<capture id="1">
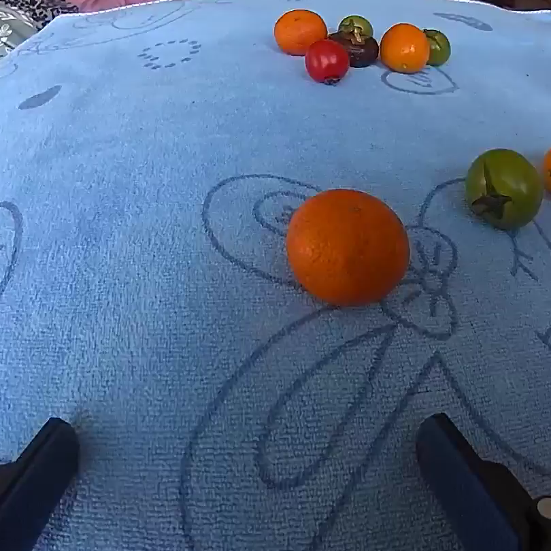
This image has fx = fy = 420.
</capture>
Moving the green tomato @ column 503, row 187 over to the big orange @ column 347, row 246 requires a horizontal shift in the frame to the left.
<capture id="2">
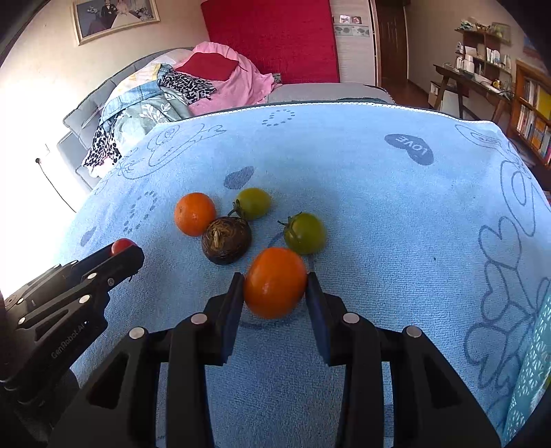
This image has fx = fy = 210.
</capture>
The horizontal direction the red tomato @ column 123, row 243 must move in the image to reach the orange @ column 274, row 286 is right.
